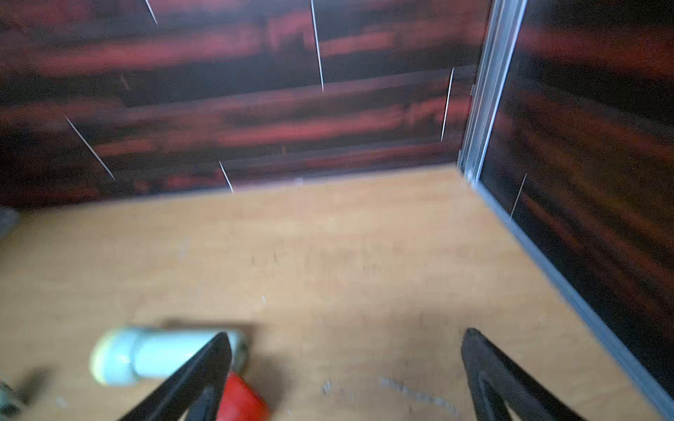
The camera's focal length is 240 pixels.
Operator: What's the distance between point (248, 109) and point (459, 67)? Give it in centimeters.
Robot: 39 cm
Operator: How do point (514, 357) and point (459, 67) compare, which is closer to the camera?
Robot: point (514, 357)
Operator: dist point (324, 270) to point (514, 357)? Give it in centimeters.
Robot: 21 cm
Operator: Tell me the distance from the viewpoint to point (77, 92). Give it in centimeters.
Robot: 40 cm
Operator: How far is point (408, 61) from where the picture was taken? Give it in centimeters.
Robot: 40 cm
